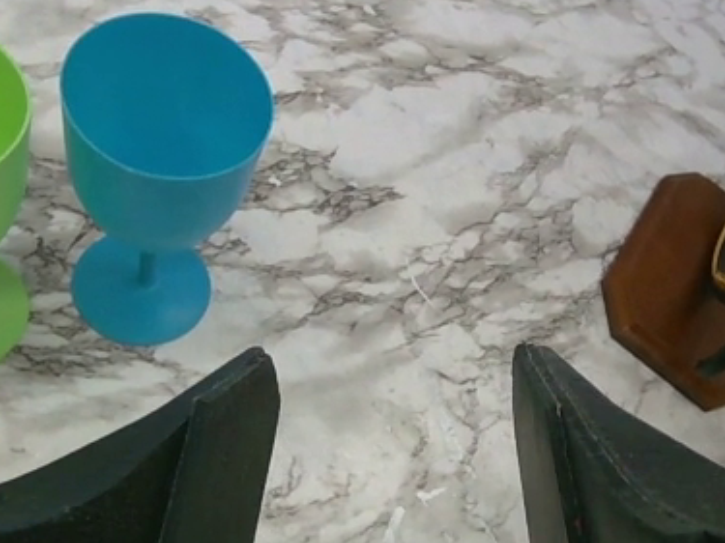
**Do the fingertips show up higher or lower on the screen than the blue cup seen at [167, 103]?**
lower

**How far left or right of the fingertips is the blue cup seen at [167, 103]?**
11.2 cm left

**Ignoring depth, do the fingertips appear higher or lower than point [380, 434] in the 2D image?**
higher

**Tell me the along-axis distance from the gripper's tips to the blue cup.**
roughly 20.1 cm

